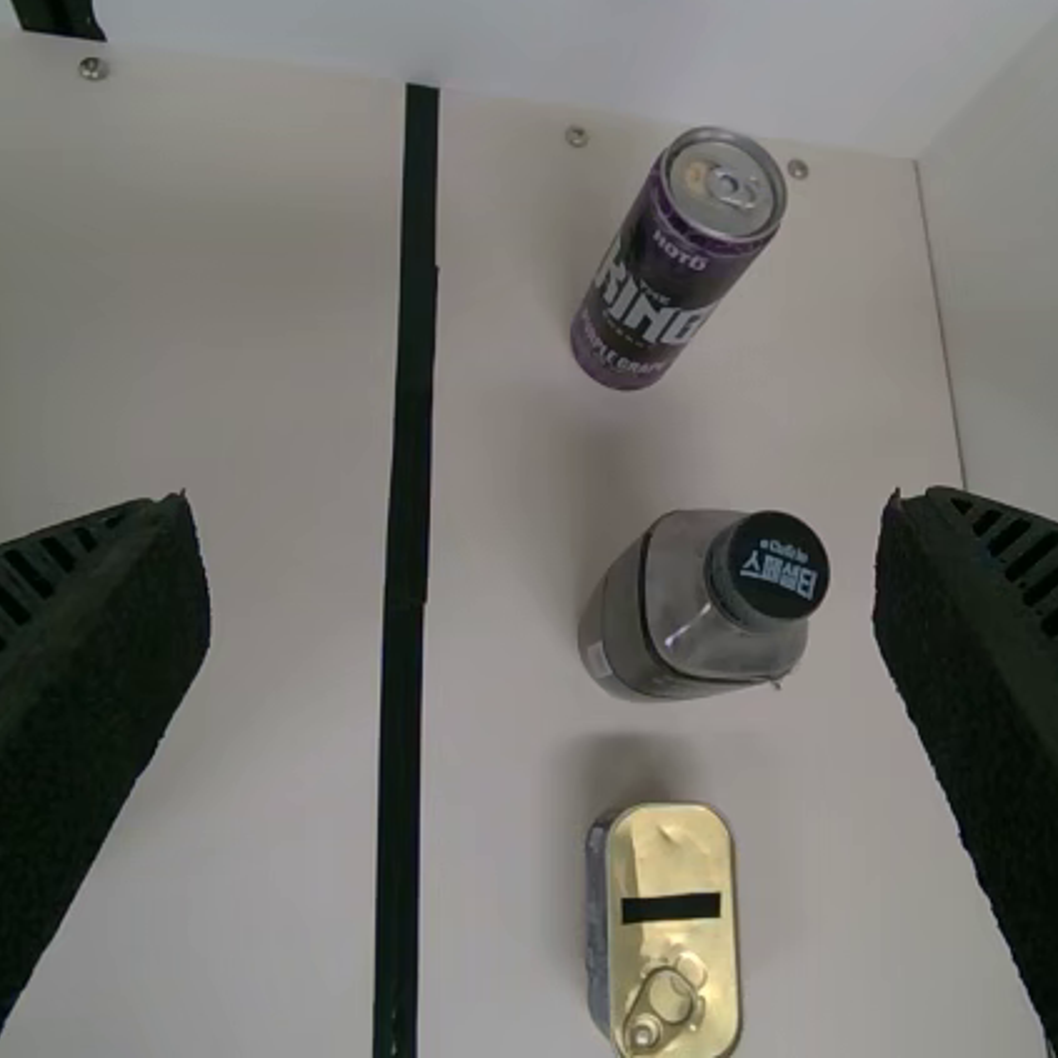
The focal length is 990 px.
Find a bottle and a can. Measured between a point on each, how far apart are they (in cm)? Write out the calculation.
Bottle: at (706, 601), depth ~ 34.5 cm
Can: at (706, 208), depth ~ 39.2 cm
Difference across the image ~ 15.0 cm
Depth difference = 39.2 - 34.5 = 4.7 cm
Straight-line distance = sqrt(difference across the image**2 + depth difference**2) = sqrt(15.0**2 + 4.7**2) = 15.7 cm
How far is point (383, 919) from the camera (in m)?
0.412
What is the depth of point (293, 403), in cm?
47.4
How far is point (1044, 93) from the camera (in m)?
0.522
